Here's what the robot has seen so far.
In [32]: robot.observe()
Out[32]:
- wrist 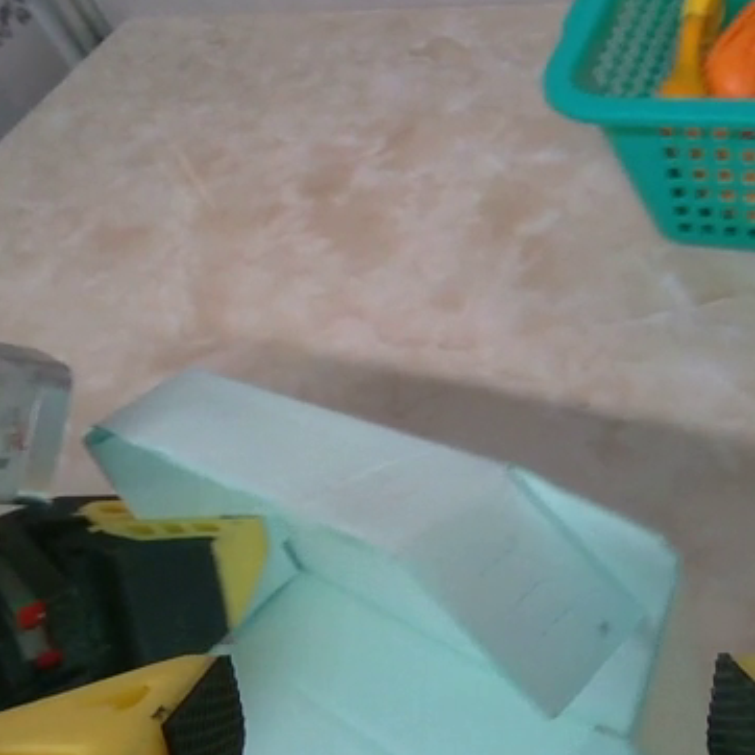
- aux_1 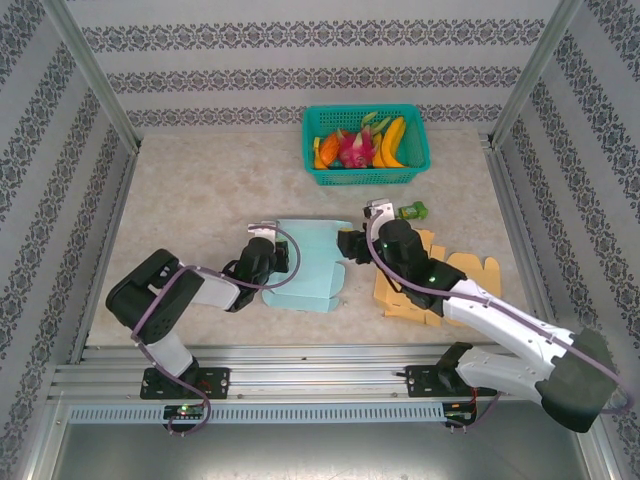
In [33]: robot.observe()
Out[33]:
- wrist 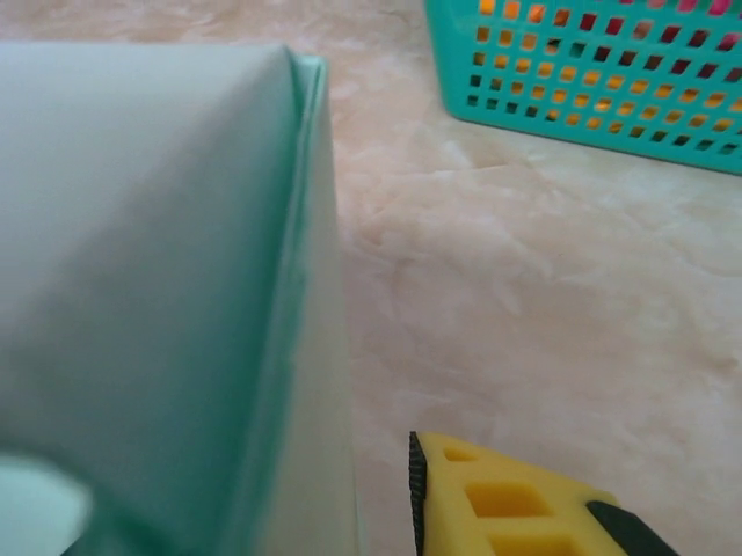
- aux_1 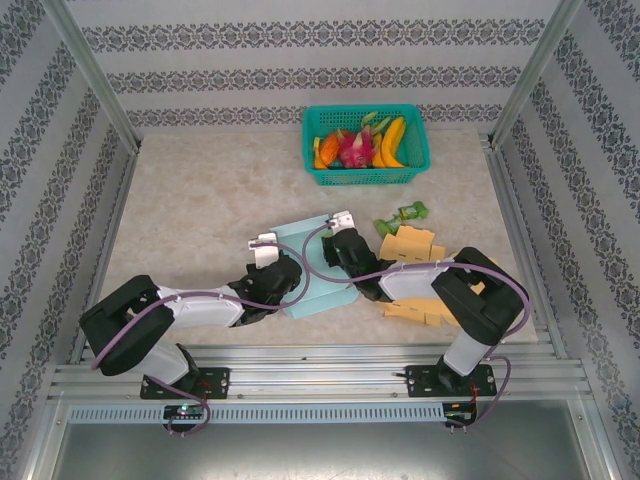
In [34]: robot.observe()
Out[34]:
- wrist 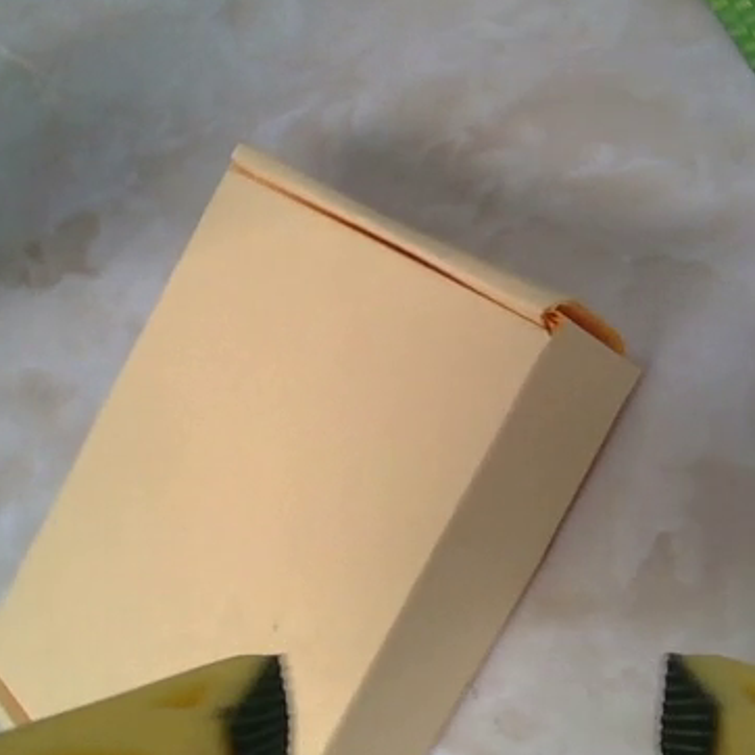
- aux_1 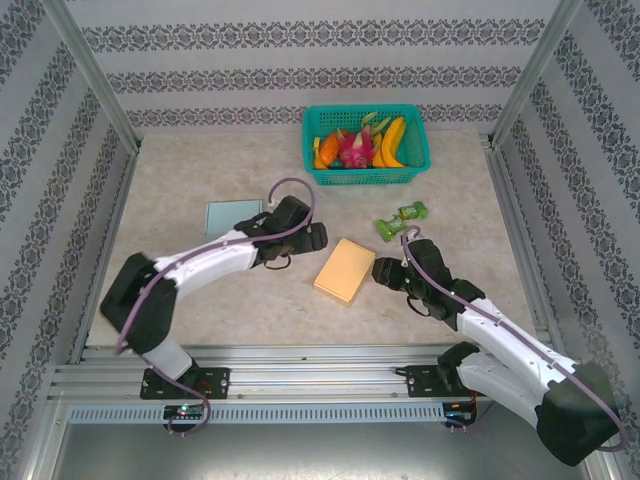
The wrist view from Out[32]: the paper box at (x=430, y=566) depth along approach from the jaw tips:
2.8in.
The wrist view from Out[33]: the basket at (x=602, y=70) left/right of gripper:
Right.
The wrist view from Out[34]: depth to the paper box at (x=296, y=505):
6.7in.
